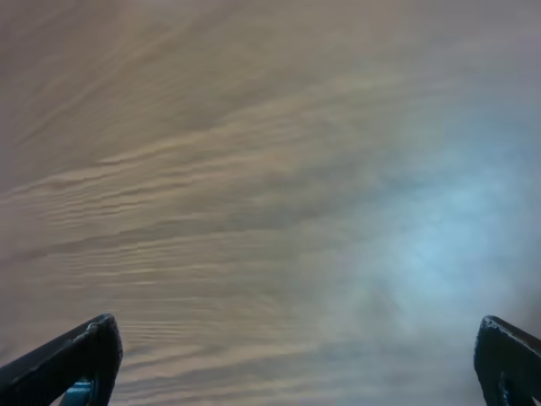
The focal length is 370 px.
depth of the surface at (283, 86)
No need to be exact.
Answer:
0.26 m
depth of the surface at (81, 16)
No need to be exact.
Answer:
0.42 m
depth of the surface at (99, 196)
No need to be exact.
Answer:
0.34 m
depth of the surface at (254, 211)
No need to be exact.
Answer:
0.25 m
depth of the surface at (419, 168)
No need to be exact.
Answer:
0.20 m
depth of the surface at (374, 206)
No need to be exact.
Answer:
0.21 m
